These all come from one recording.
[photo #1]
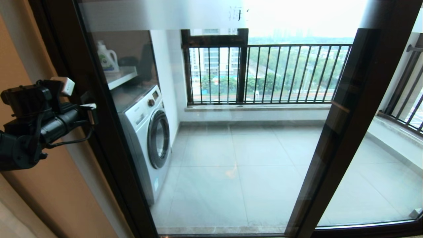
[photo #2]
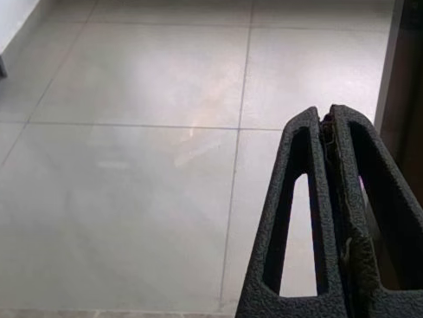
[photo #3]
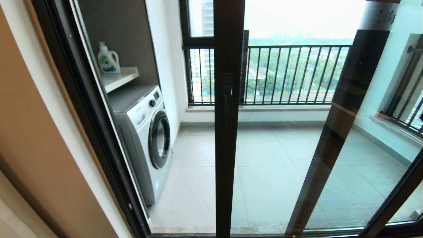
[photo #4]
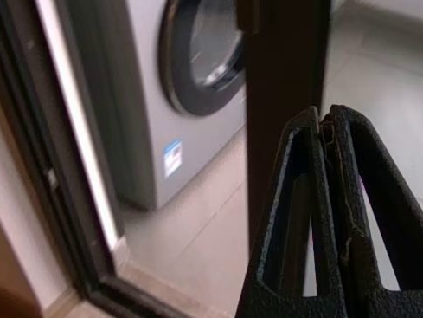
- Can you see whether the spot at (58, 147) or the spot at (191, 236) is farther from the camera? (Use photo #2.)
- the spot at (58, 147)
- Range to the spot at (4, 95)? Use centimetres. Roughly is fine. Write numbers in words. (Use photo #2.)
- one hundred seventy-four centimetres
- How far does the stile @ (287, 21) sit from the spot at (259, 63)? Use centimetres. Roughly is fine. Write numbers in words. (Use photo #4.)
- seven centimetres
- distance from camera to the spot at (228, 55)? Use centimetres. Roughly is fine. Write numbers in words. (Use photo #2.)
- one hundred eighty-seven centimetres
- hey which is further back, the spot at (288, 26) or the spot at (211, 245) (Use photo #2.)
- the spot at (288, 26)
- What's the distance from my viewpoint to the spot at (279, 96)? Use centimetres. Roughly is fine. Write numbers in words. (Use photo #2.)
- one hundred seventy-one centimetres
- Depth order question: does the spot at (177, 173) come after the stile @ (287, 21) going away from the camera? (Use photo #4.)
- yes
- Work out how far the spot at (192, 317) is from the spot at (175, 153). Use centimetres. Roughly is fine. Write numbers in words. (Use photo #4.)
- forty-two centimetres
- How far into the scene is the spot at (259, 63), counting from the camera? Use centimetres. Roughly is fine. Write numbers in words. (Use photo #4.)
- sixty centimetres
